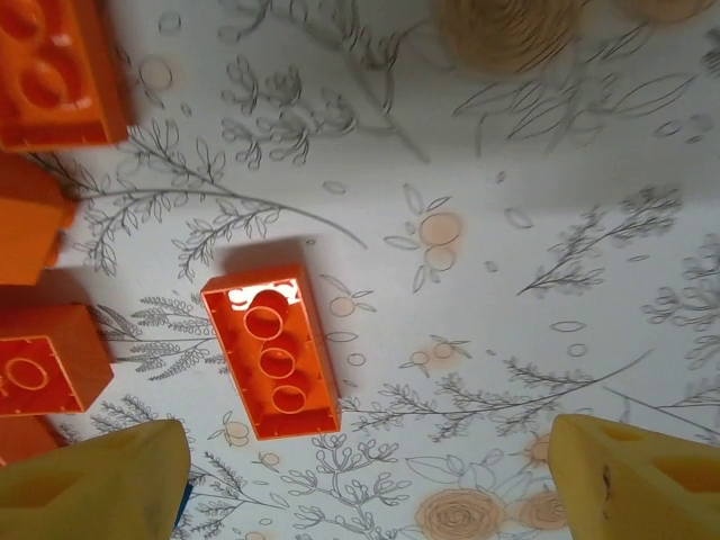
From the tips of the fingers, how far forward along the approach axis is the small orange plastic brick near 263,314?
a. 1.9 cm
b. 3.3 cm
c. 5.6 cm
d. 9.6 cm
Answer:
c. 5.6 cm
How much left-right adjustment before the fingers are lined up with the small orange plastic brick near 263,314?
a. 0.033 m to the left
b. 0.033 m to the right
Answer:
a. 0.033 m to the left
